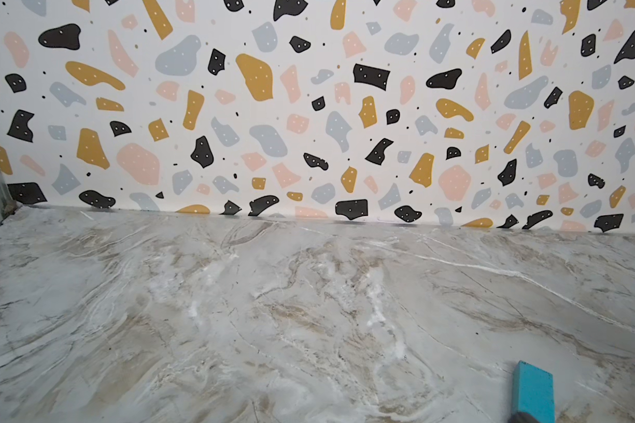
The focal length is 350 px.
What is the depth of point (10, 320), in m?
0.333
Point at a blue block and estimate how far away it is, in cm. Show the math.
Location: (532, 381)
Edges: (512, 397), (553, 397)
Span in the image = 553 − 512 = 41 px
True span ≈ 3.8 cm
Depth = focal length × true span ÷ span in the image = 350 × 3.8 ÷ 41 = 32.4 cm
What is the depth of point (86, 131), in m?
0.480
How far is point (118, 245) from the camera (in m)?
0.444
